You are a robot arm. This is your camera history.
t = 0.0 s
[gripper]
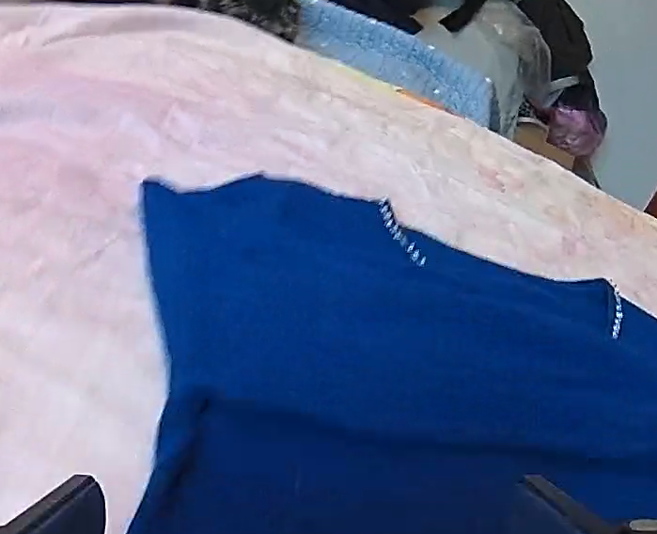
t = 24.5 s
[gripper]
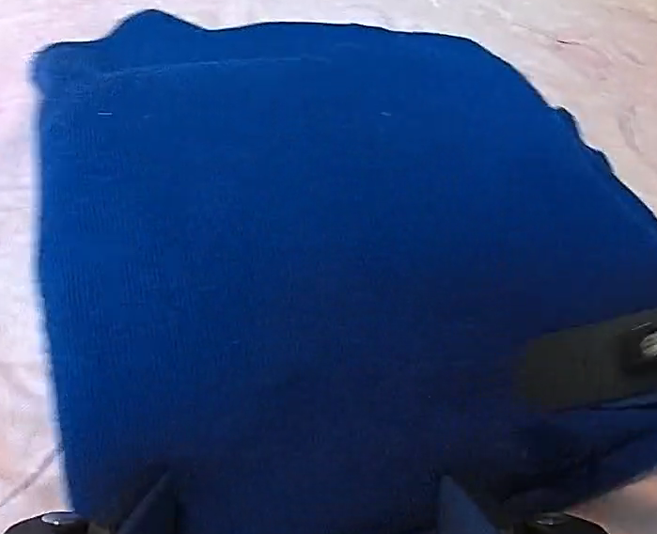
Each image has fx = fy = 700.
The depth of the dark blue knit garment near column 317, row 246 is 8.0 inches.
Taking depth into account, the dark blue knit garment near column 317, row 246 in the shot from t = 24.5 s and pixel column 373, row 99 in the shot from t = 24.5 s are 3.6 inches apart.
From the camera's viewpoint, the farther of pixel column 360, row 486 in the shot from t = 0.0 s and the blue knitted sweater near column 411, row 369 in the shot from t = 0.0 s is the blue knitted sweater near column 411, row 369 in the shot from t = 0.0 s.
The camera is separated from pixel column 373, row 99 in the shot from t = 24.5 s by 10.6 inches.
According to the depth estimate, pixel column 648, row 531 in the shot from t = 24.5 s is 6.6 inches from the camera.
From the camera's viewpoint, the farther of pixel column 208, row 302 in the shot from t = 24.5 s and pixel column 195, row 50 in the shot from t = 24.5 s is pixel column 195, row 50 in the shot from t = 24.5 s.
